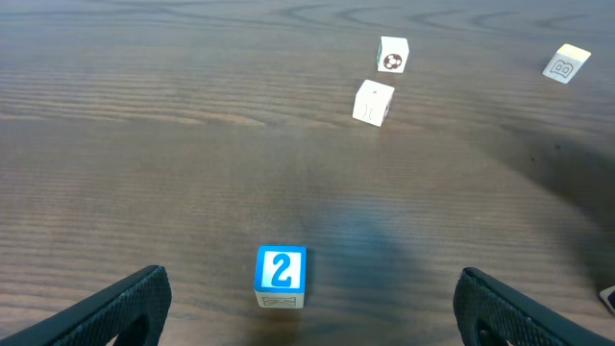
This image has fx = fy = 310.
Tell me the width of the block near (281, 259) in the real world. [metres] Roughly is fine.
0.03
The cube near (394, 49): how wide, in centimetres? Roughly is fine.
3
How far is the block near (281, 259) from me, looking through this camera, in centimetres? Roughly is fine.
19
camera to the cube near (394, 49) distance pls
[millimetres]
355
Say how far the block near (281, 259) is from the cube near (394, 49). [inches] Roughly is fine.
11
